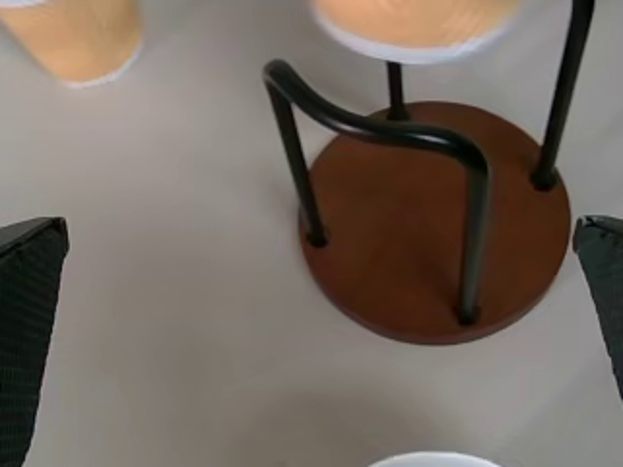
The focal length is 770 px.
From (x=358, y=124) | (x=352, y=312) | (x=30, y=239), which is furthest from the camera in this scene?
(x=352, y=312)

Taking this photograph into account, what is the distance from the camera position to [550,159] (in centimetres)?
28.0

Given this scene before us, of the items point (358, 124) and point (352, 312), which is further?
point (352, 312)

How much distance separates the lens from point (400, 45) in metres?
0.199

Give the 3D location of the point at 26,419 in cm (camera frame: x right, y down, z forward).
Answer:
(-3.2, 2.1, 8.5)

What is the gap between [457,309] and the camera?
283mm

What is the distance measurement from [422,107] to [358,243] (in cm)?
6.9

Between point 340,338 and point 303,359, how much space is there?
0.017m

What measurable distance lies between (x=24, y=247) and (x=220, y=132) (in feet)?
0.878

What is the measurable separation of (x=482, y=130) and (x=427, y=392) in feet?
0.358

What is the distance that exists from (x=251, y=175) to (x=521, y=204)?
11.3 cm

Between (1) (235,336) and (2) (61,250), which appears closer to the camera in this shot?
(2) (61,250)

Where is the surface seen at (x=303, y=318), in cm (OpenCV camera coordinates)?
(-0.4, 3.4, 30.8)

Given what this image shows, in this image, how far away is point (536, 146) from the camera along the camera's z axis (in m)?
0.312

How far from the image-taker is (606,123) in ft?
1.057

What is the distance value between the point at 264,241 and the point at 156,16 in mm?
143

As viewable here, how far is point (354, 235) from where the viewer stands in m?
0.310

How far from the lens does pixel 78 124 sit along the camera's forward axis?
0.363 meters

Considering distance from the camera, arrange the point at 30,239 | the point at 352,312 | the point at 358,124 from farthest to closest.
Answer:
the point at 352,312 → the point at 358,124 → the point at 30,239

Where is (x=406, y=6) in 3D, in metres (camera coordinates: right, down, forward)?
(0.023, -0.056, 0.186)

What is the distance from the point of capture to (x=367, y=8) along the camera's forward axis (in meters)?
0.190

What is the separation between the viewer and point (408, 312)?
0.963ft

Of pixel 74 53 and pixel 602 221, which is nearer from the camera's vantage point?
pixel 602 221
